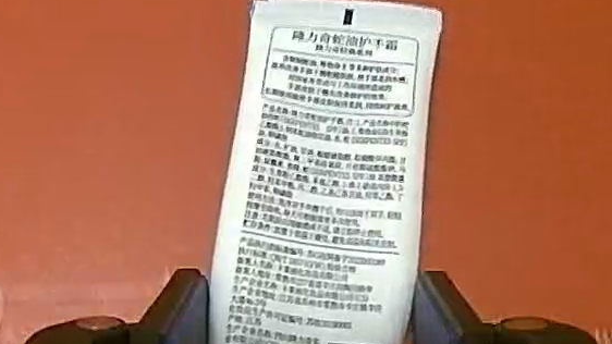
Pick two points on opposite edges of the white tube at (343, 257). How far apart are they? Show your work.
Actual span ≈ 4.1 cm
Endpoints: (214, 246), (420, 265)
Span in pixels = √((420 - 214)² + (265 - 246)²) = 207 px
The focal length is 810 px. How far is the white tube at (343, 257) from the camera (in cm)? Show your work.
Distance from the camera = focal length · actual span / span in pixels = 810 · 4.1 / 207 = 16.0 cm
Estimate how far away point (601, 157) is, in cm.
19.9
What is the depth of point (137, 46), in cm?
19.7
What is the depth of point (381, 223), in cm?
16.1
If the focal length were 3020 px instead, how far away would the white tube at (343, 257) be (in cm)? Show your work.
Distance from the camera = focal length · actual span / span in pixels = 3020 · 4.1 / 207 = 59.8 cm
